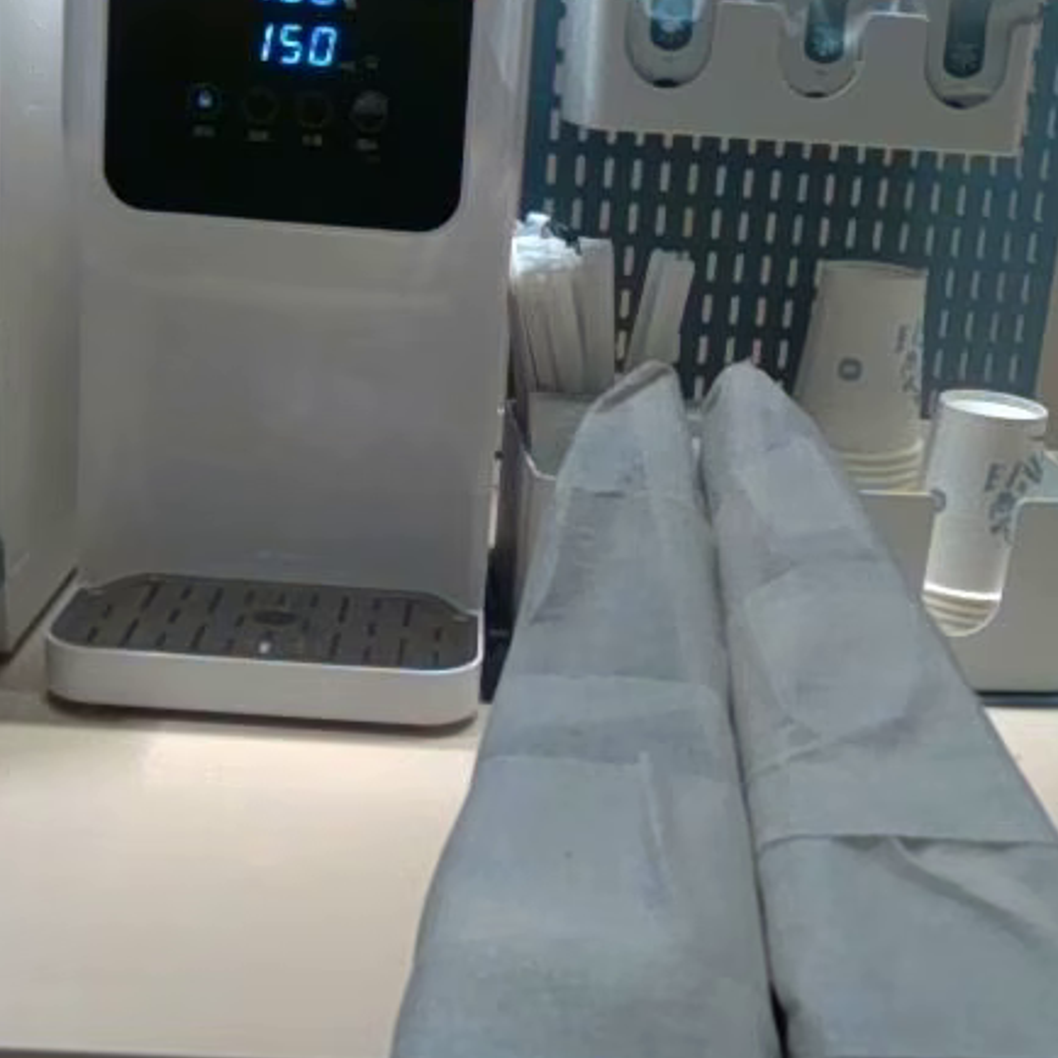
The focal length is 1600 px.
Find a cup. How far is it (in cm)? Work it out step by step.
Position in the image: (983, 457)
Edge pixels: (988, 391), (988, 603)
Size in the image = 603 - 391 = 212 px
Actual size ≈ 10.1 cm
Distance from the camera = focal length × actual size / size in the image = 1600 × 10.1 / 212 = 76.2 cm
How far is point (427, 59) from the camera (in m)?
0.636
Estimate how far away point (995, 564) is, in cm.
76.2
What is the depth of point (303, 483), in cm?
75.1
